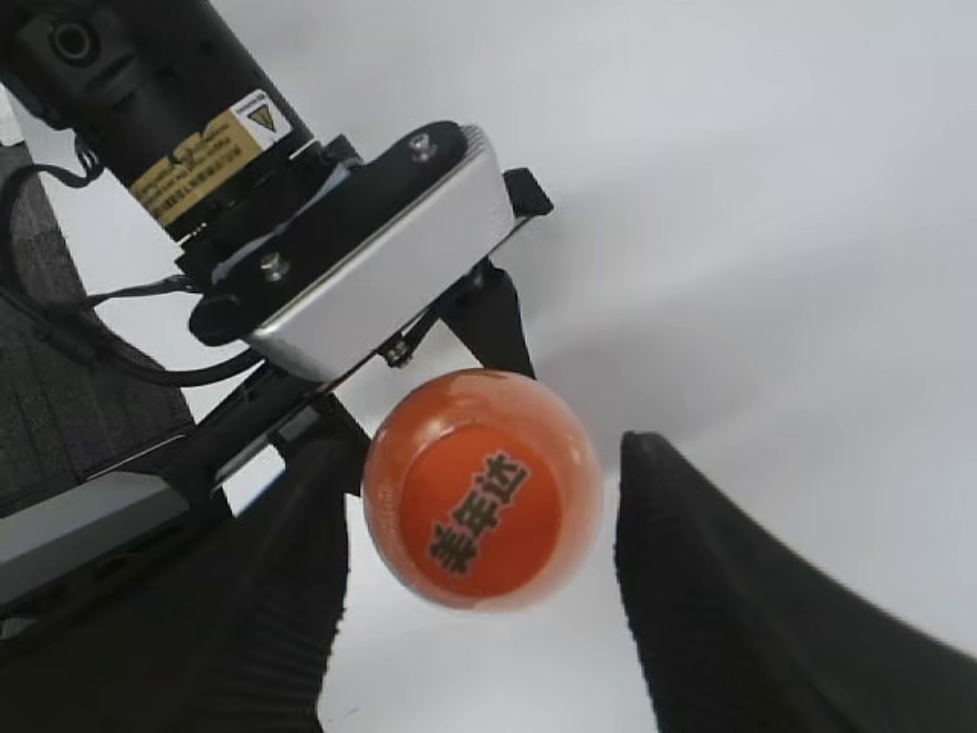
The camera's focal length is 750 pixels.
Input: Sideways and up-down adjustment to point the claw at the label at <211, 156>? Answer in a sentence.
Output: Depth aside, aligning with the label at <211, 156> needs a move of 77 mm left and 31 mm up.
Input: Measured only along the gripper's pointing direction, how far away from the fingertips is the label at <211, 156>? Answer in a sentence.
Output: Along the tool axis, the label at <211, 156> sits beyond the tool tip by 122 mm.
